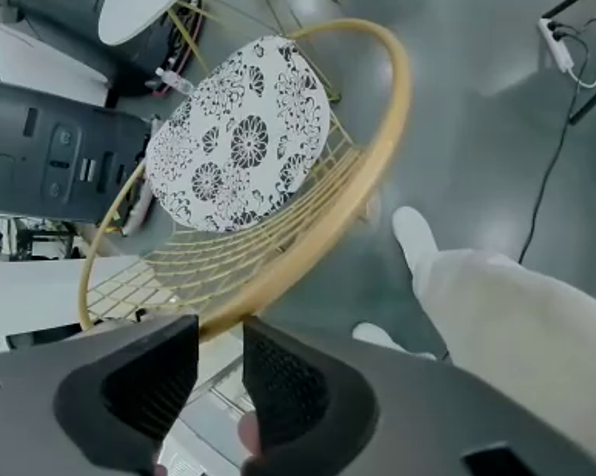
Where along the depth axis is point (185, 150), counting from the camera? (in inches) 16.9 inches
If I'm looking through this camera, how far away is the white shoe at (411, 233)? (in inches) 28.3 inches
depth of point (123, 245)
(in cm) 122.9 centimetres
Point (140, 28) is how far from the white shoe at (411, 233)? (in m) 0.836 metres
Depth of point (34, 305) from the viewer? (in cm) 54.4 centimetres
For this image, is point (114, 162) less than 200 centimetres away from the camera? yes
